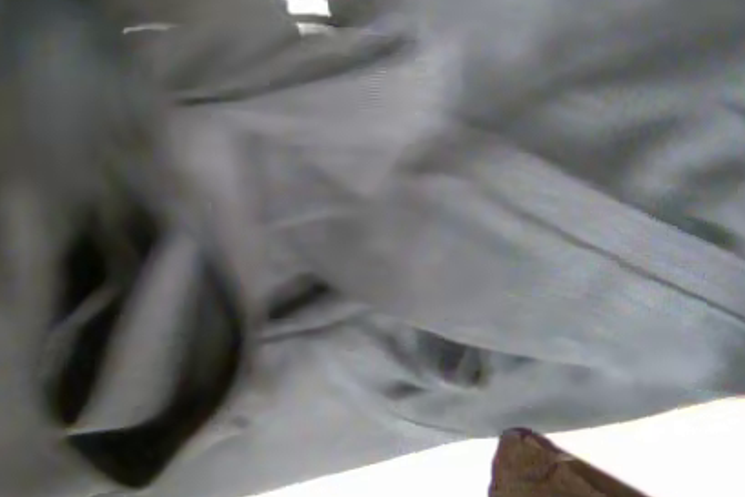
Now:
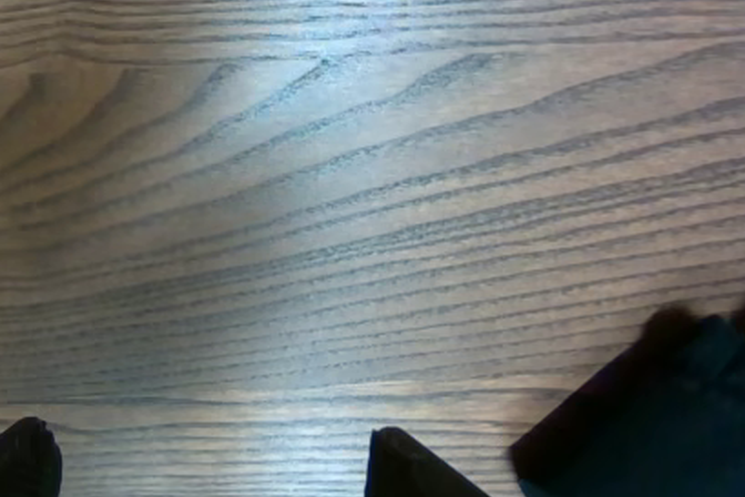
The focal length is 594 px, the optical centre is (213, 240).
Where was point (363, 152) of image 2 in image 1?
out of view
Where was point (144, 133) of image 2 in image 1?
out of view
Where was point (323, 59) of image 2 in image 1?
out of view
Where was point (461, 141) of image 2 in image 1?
out of view
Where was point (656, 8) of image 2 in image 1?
out of view
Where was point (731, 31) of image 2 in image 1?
out of view
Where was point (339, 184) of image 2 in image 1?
out of view
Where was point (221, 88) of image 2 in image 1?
out of view
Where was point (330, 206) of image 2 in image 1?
out of view
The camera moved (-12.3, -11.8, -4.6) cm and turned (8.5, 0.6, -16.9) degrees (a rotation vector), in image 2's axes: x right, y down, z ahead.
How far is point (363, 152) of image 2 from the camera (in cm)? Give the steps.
In image 1: out of view, so can't triangulate
Depth ≈ 20.3 cm
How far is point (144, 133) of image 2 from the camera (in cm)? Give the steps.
In image 1: out of view, so can't triangulate
Depth ≈ 20.0 cm
